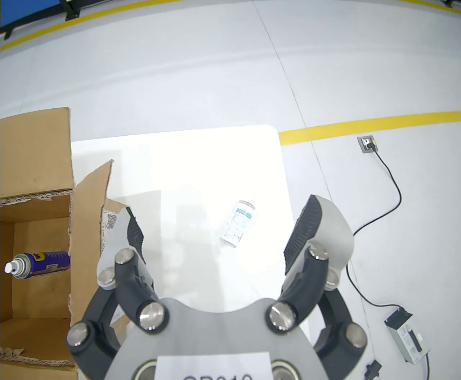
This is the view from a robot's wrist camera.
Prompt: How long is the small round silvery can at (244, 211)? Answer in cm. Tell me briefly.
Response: Somewhere around 9.1 centimetres.

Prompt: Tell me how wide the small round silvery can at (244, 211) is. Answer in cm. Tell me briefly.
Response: Close to 3.4 centimetres.

